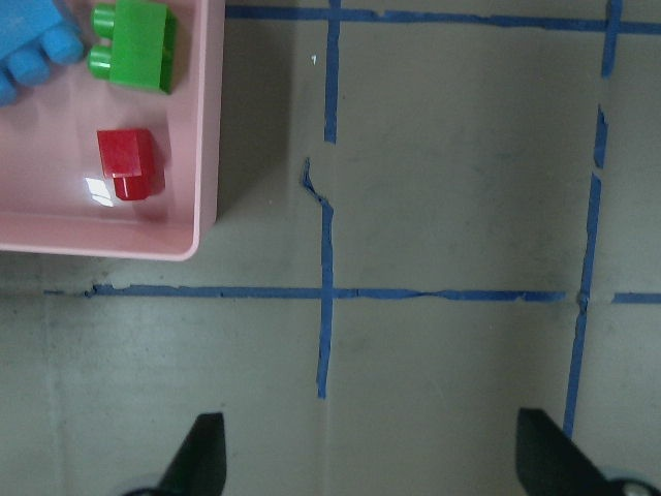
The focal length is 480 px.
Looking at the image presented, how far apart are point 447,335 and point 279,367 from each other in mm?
159

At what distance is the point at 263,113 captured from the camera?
40.4cm

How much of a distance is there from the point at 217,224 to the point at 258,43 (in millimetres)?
156

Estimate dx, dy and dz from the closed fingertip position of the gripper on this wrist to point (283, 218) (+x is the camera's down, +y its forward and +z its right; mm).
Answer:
(-83, 259, -58)

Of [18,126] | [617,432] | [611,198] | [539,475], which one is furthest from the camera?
[617,432]

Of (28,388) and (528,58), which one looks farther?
(28,388)

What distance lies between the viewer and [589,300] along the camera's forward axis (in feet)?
1.453

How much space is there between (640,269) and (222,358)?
39.4cm

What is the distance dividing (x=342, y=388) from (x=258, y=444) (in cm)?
9.7

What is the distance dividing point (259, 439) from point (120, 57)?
0.352m

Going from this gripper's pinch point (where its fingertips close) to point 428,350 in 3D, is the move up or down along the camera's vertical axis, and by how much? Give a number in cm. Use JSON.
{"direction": "down", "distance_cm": 3.9}

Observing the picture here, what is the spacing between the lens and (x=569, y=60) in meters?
0.406

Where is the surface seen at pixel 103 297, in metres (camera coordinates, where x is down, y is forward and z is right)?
(0.046, 0.424, -0.207)

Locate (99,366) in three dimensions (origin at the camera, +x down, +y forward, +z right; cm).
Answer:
(11.1, 43.4, -21.6)

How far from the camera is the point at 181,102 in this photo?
400 millimetres

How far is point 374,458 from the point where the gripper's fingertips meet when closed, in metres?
0.335

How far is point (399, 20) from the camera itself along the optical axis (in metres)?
0.395

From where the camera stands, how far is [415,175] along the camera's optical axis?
417mm

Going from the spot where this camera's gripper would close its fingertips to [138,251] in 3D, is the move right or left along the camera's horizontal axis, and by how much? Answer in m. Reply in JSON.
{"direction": "left", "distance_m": 0.145}

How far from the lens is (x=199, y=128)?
1.016 feet

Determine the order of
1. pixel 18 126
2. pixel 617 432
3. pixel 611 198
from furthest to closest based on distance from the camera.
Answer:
pixel 617 432, pixel 611 198, pixel 18 126

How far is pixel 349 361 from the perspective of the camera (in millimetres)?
443

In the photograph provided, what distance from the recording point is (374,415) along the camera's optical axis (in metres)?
0.453

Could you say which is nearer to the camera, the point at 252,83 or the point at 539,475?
the point at 539,475

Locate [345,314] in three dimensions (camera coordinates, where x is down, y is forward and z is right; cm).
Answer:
(6.4, 43.5, 0.8)

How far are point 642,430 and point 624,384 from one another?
0.178 ft

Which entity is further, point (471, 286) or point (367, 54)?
point (471, 286)
